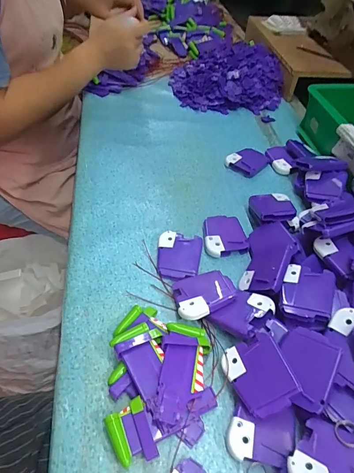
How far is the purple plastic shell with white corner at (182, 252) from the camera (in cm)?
38.6
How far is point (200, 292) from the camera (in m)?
0.340
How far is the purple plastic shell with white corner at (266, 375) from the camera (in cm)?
28.6
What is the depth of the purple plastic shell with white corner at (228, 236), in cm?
41.8
